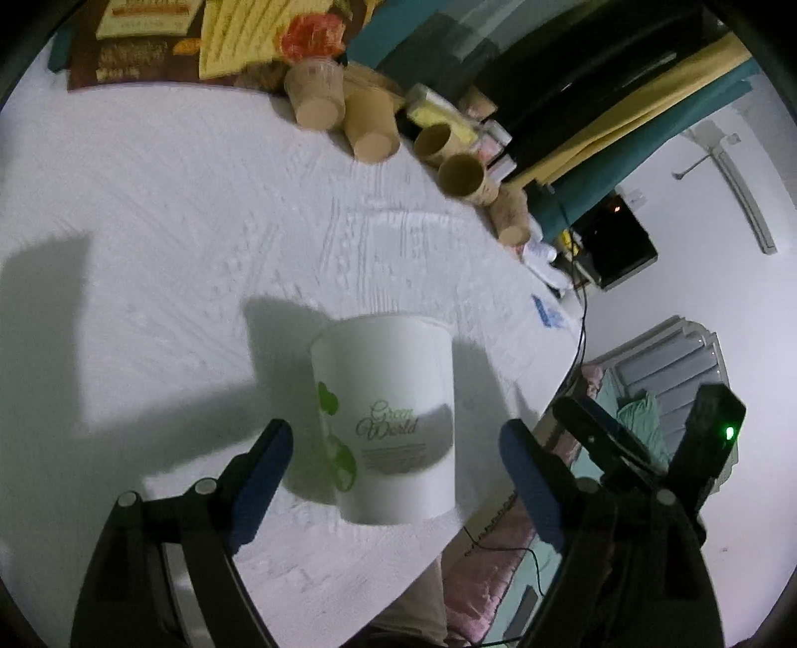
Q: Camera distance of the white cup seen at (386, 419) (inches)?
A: approx. 4.4 in
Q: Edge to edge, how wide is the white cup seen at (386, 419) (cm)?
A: approx. 5.6 cm
